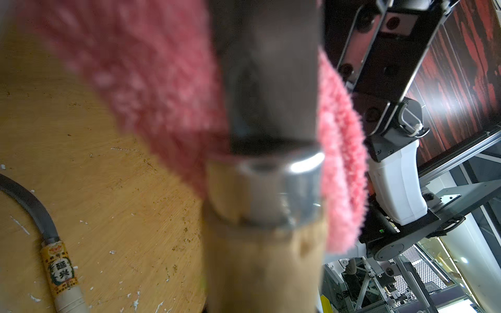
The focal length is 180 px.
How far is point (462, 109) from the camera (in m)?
0.538
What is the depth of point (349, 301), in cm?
8.1
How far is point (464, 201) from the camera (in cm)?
46.9
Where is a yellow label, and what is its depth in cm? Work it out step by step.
Location: (61, 277)
Edges: (50, 244), (65, 290)
Size in the image = sqrt((65 - 50)^2 + (290 - 244)^2) = 48 px
Real size: about 5.9 cm
Distance from the camera = focal length * real size / size in the image = 180 * 5.9 / 48 = 22.1 cm
